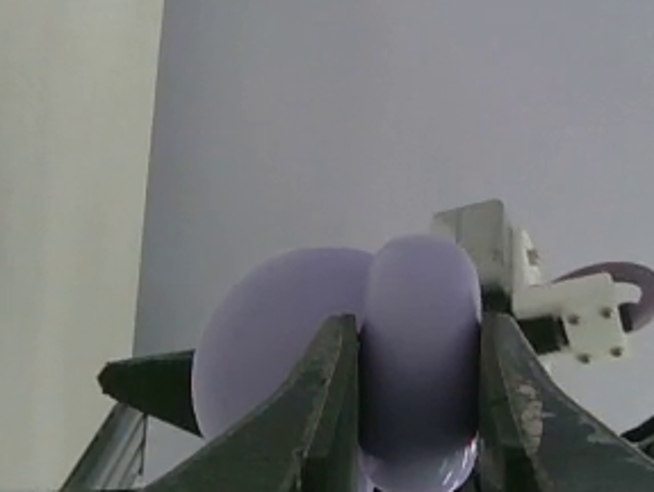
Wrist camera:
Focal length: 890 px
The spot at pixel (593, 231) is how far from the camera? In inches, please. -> Roughly 30 inches.
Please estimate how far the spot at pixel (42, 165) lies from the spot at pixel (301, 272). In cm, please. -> Around 34 centimetres, point to point.
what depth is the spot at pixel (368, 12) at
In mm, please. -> I'd say 737 millimetres.
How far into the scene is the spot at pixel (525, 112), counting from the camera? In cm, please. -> Approximately 75 centimetres.
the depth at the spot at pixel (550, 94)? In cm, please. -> About 74 centimetres.
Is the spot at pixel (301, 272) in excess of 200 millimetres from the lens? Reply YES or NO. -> NO
